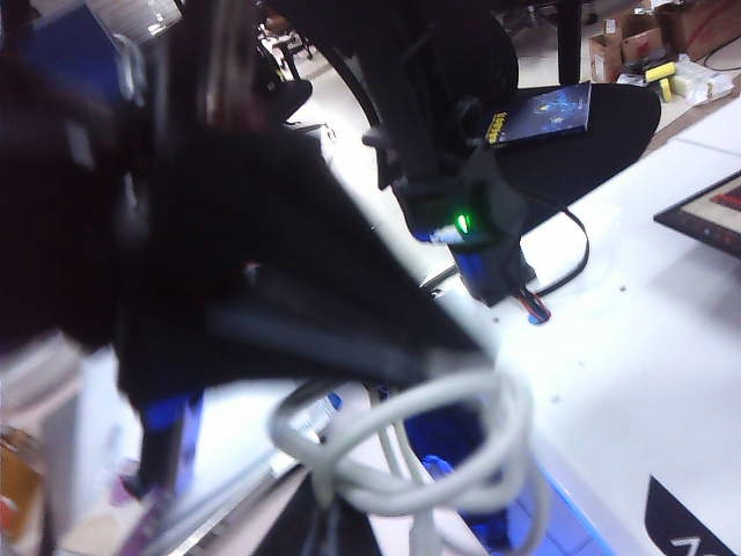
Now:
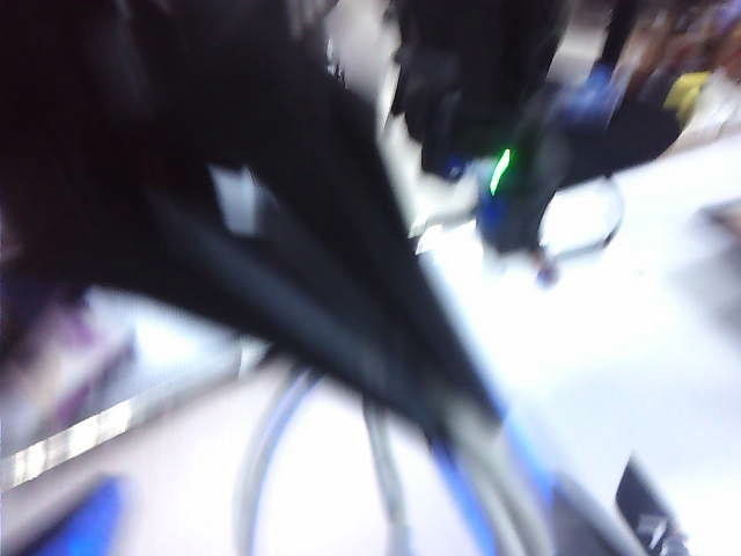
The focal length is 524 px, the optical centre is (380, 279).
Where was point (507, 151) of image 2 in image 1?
[461, 216]
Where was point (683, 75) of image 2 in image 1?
[648, 72]
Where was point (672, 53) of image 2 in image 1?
[631, 56]
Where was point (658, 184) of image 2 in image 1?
[618, 200]
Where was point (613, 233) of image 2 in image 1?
[586, 258]
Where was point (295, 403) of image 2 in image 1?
hidden
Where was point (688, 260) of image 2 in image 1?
[661, 265]
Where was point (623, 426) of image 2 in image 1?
[633, 444]
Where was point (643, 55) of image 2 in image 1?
[603, 65]
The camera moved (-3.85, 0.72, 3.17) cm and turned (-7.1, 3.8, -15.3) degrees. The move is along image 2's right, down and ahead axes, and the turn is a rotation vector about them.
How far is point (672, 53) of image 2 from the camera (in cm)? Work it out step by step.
Same point in image 1: (631, 56)
Lens distortion: small
Without the rotation = (631, 56) rotated by (7.1, -3.8, 15.3) degrees = (661, 58)
Parallax in x = 661 - 672 = -11 px
Pixels from centre = 661 - 380 = 281 px
Depth = (focal length * move right - pixels from centre * move ahead) / parallax = (524 * (-3.85) - 281 * 3.17) / (-11) = (-2017.4 - 890.77) / (-11) = -2908.17 / (-11) = 264.4 cm
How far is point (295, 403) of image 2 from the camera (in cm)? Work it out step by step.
Same point in image 1: hidden, so can't triangulate
Depth by eye ≈ 36.9 cm
